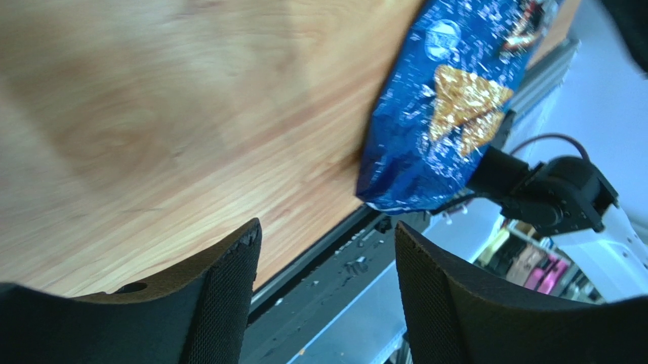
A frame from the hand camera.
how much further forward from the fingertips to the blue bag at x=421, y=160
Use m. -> 0.110 m.
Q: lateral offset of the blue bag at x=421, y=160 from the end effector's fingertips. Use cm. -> 7.7 cm right.
